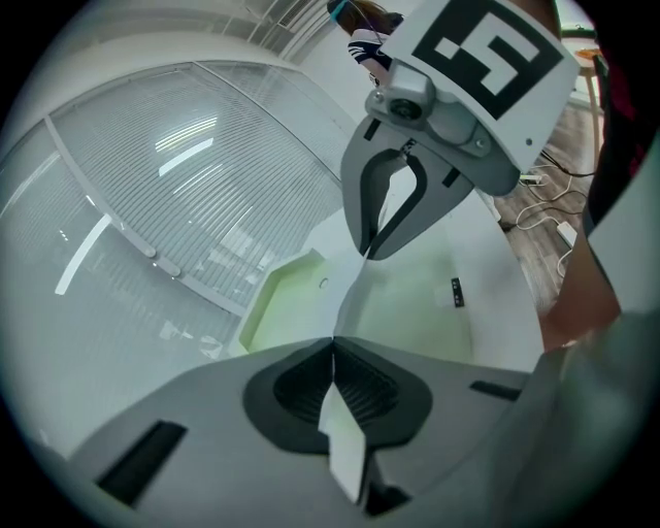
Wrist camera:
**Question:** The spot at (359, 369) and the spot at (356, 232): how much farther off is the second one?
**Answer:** About 6.3 cm

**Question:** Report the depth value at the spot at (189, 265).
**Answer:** About 36.8 cm

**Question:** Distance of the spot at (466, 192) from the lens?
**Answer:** About 8.2 cm

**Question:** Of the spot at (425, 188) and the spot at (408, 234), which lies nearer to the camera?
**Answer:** The spot at (425, 188)

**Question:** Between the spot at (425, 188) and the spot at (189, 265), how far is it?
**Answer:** About 57.5 cm

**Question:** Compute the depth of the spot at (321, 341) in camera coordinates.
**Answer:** About 10.0 cm

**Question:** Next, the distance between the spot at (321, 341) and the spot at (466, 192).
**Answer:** About 14.4 cm

